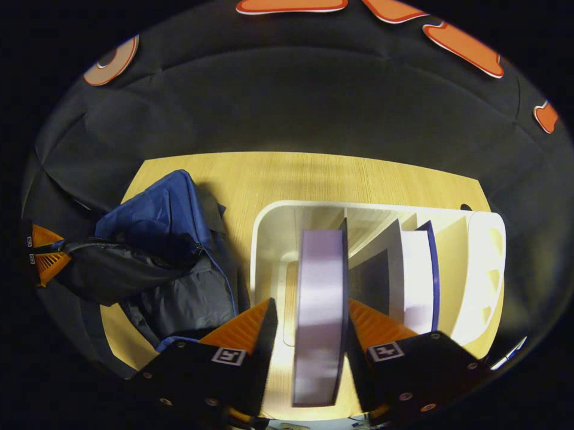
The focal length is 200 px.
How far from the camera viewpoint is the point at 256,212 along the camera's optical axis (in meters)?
0.391

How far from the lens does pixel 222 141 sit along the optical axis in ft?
1.314

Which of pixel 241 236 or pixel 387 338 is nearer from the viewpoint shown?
pixel 387 338

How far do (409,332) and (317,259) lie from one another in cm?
7.9

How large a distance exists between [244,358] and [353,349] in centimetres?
5.8

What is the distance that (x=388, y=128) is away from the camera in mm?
294

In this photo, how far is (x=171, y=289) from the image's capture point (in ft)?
0.896

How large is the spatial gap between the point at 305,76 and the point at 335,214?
0.230m

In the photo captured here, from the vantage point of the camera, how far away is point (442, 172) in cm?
39.9

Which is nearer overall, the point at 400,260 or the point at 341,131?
the point at 400,260

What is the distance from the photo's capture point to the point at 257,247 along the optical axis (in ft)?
0.624

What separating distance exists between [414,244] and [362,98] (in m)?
0.268

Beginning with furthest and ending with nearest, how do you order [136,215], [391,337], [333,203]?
1. [136,215]
2. [333,203]
3. [391,337]

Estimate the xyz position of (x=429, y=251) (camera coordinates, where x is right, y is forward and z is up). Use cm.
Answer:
(10.2, 10.8, -2.9)

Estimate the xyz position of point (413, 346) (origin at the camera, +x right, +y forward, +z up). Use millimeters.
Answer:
(56, 51, -67)

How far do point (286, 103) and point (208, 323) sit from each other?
0.433 m

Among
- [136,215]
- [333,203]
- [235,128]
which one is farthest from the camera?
[235,128]

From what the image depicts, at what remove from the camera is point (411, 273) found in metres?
0.103

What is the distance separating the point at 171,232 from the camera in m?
0.289

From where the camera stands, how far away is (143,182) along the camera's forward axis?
0.453 metres

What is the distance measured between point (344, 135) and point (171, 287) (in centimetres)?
46.7

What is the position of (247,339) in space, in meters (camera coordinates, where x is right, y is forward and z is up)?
(-0.024, 0.085, -0.079)

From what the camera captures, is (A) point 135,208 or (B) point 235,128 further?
(B) point 235,128
